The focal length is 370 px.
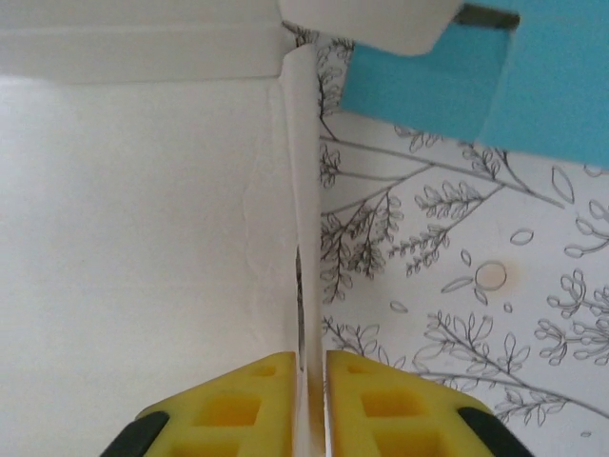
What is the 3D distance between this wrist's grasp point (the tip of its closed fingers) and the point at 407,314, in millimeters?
34

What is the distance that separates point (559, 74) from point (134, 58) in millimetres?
99

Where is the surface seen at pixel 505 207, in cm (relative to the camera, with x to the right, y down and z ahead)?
(5.5, -0.6, 10.2)

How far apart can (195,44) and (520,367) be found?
0.130 meters

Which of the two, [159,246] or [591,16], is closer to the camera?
[591,16]

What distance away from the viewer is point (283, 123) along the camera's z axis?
9.7cm

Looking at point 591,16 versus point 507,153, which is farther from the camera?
point 507,153

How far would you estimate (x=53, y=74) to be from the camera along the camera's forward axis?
9.4cm

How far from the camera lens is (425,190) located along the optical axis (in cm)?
10.1

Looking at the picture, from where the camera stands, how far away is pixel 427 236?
10.4cm

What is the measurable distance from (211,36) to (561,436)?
0.158 m

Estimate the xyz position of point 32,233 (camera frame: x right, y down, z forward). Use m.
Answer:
(-0.078, 0.002, 0.105)

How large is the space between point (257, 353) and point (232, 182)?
52mm

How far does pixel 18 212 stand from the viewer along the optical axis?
103mm

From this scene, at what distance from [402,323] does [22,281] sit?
11.3 centimetres

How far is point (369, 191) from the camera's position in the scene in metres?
0.102

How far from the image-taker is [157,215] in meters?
0.103

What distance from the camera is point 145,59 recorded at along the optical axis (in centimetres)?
9.3

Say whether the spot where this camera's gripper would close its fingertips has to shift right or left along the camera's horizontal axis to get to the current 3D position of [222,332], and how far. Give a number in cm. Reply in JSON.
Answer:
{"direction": "left", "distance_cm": 2.7}

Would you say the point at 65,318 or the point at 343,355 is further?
the point at 65,318

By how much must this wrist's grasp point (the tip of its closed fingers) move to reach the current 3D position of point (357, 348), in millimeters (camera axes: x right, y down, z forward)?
(14, 1, 19)

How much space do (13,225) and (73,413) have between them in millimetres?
64

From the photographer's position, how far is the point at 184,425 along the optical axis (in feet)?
0.198

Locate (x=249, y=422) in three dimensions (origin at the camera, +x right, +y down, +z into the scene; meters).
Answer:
(-0.011, 0.037, 0.071)

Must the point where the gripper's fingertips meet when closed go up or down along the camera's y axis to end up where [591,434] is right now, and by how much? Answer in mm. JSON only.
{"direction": "down", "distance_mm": 31}
